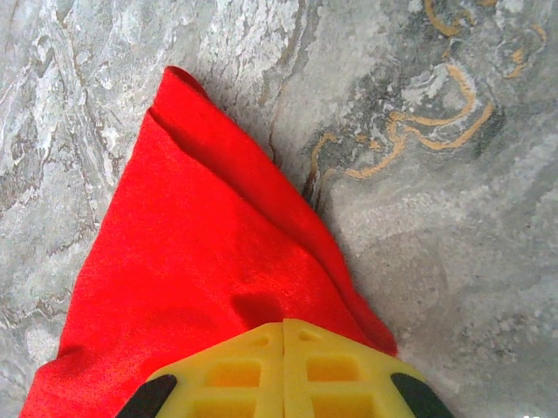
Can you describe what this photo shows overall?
A bright red piece of fabric lies folded on a grey, stone-like surface. The yellow fingers of a gripper, with dark parts at their sides, reach in from the bottom edge of the view.
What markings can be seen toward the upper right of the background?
Wavy, golden-brown lines curl across it there.
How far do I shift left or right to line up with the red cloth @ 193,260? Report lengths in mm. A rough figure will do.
Left by 33 mm.
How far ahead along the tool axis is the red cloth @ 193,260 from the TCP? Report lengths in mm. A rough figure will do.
38 mm.
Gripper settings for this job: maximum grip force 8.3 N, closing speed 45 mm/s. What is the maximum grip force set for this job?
8.3 N
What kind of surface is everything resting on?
It is a grey surface that looks like stone or marble.
